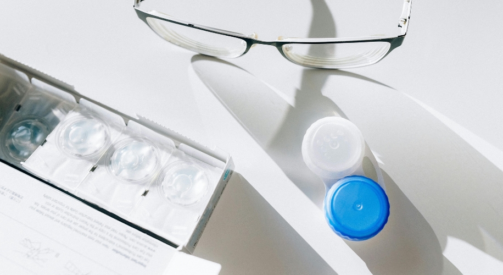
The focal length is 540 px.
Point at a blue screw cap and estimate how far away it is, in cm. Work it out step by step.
Pixel: (356, 208)
Edges: (328, 190), (384, 225)
Span in pixels = √((384 − 328)² + (225 − 190)²) = 66 px
Real span ≈ 2.9 cm
Depth = focal length × real span / span in pixels = 540 × 2.9 / 66 = 23.7 cm
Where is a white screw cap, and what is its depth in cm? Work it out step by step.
Pixel: (333, 148)
Edges: (302, 147), (364, 148)
Span in pixels = √((364 − 302)² + (148 − 147)²) = 62 px
Real span ≈ 2.9 cm
Depth = focal length × real span / span in pixels = 540 × 2.9 / 62 = 25.3 cm
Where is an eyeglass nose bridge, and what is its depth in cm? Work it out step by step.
Pixel: (263, 42)
Edges: (241, 38), (288, 43)
Span in pixels = √((288 − 241)² + (43 − 38)²) = 47 px
Real span ≈ 2.2 cm
Depth = focal length × real span / span in pixels = 540 × 2.2 / 47 = 25.3 cm
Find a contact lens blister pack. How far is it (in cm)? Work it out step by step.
Pixel: (76, 145)
Edges: (42, 177), (111, 112)
Span in pixels = √((111 − 42)² + (177 − 112)²) = 95 px
Real span ≈ 4.4 cm
Depth = focal length × real span / span in pixels = 540 × 4.4 / 95 = 25.0 cm
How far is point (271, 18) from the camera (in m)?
0.28
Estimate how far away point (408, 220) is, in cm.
25.2
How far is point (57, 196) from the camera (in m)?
0.24
